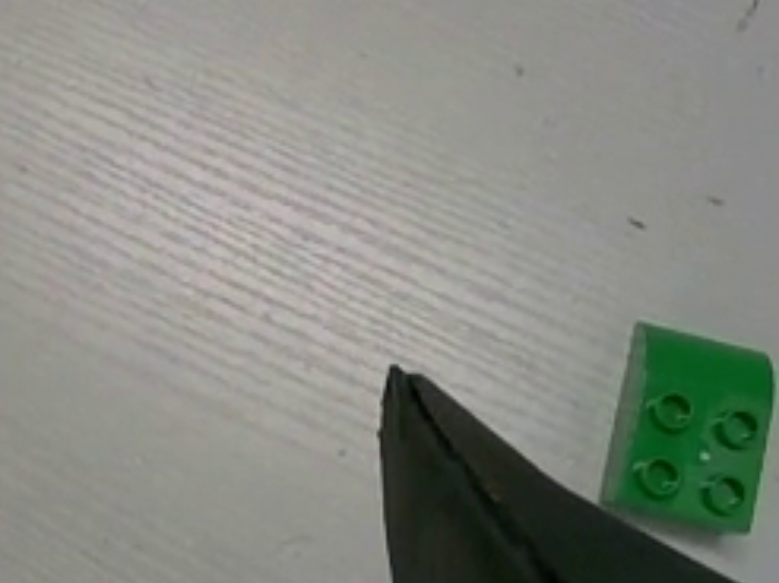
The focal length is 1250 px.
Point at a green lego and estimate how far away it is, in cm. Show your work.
Location: (695, 426)
Endpoints: (674, 524), (710, 341)
Apparent span = sqrt((710 - 674)**2 + (524 - 341)**2) = 187 px
Actual span ~ 4.5 cm
Depth = focal length * actual span / apparent span = 1250 * 4.5 / 187 = 30.1 cm
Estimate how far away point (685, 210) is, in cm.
32.7
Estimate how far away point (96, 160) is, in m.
0.341
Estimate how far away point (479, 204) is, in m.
0.331
